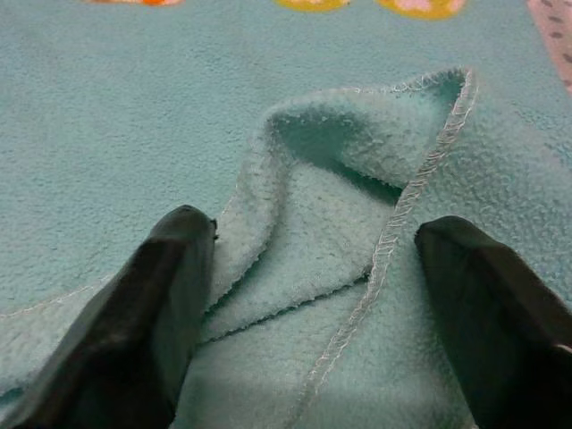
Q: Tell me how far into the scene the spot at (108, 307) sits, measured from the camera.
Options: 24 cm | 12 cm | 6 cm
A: 6 cm
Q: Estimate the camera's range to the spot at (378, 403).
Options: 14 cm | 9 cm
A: 9 cm
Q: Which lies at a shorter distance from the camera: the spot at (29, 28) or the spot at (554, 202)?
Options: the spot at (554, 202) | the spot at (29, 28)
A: the spot at (554, 202)
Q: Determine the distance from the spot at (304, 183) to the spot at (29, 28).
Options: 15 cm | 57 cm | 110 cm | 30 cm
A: 15 cm
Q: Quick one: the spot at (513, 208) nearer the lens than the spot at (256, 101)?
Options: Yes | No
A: Yes
